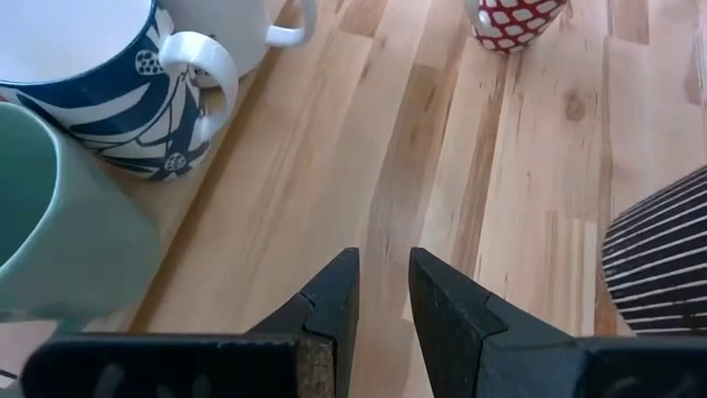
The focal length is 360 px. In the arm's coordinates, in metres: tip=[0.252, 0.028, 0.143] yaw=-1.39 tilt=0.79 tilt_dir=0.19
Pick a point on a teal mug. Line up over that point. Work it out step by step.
Teal mug: at (80, 241)
Spot straight below the gripper: (371, 325)
Offset right in the image: about -0.125 m
Offset up in the image: about 0.019 m
Image right, in the arm's axes = (cos(yaw), sin(yaw)) = (cos(-1.39), sin(-1.39)) = (0.180, -0.984)
Image up, in the arm's axes = (-sin(yaw), cos(yaw)) = (0.984, 0.180)
Move = offset right * image right + offset up * image up = -0.125 * (0.180, -0.984) + 0.019 * (0.984, 0.180) = (-0.004, 0.126) m
New position = tip + move = (0.252, 0.028) + (-0.004, 0.126) = (0.248, 0.154) m
Distance to move = sqrt((-0.004)^2 + 0.126^2) = 0.126 m
Lined up to begin with (within 0.02 m)? 0.126 >= 0.02, so no
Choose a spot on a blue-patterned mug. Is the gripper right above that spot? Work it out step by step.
Blue-patterned mug: at (96, 56)
Spot straight below the gripper: (371, 325)
Offset right in the image: about -0.118 m
Offset up in the image: about 0.088 m
Image right, in the arm's axes = (cos(yaw), sin(yaw)) = (cos(-1.39), sin(-1.39)) = (0.180, -0.984)
Image up, in the arm's axes = (-sin(yaw), cos(yaw)) = (0.984, 0.180)
Move = offset right * image right + offset up * image up = -0.118 * (0.180, -0.984) + 0.088 * (0.984, 0.180) = (0.065, 0.132) m
New position = tip + move = (0.252, 0.028) + (0.065, 0.132) = (0.317, 0.160) m
Distance to move = sqrt(0.065^2 + 0.132^2) = 0.147 m
Lined up (within 0.02 m)? 0.147 >= 0.02, so no
